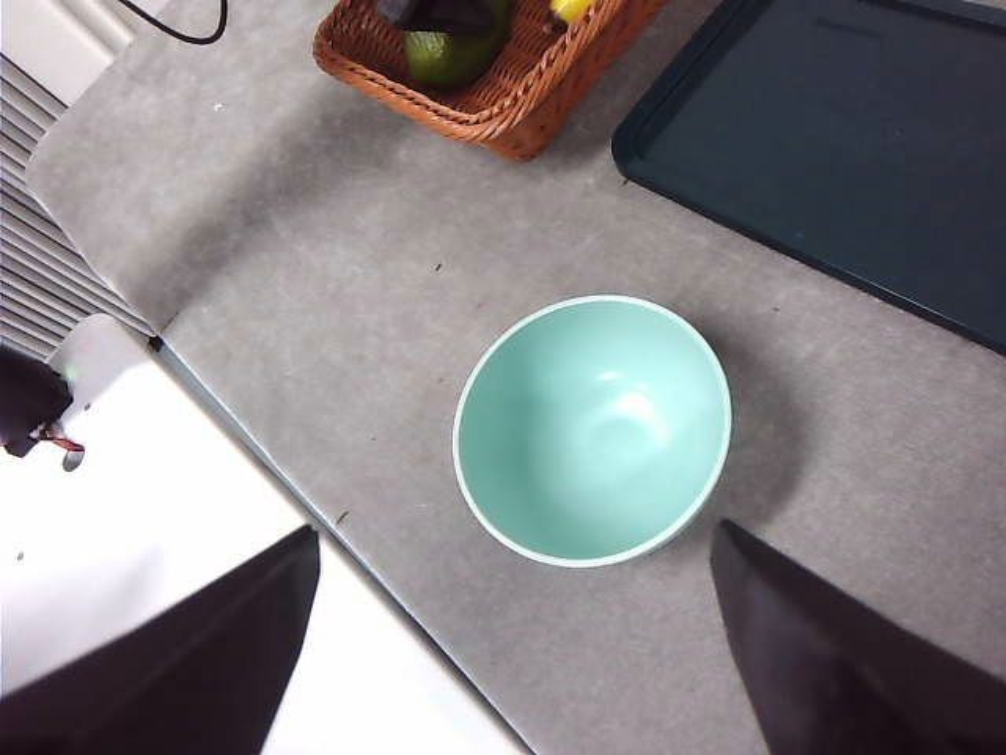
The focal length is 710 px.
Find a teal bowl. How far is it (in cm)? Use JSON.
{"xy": [593, 430], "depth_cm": 34.8}
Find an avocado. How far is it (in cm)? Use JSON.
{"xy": [448, 54], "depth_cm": 45.1}
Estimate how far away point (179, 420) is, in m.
0.467
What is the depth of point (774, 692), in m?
0.099
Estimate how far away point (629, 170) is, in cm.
40.4
